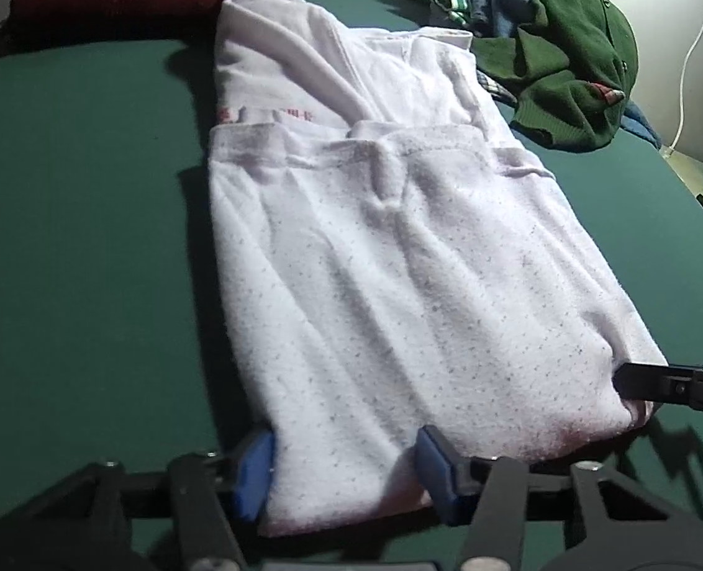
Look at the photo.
Is the green table located at (x=28, y=283) further away from the camera than the green cardigan located at (x=556, y=53)? (yes/no) Answer: no
Is the spot at (x=687, y=319) further away from the camera than the white speckled garment located at (x=389, y=258)? (yes/no) Answer: yes
Is the spot at (x=526, y=449) further away from the camera than the spot at (x=218, y=258)? (yes/no) Answer: no
Is the spot at (x=395, y=353) further away from the camera than the spot at (x=559, y=310)? (yes/no) Answer: no
Is the spot at (x=204, y=61) further away from the camera than the spot at (x=634, y=339)? (yes/no) Answer: yes
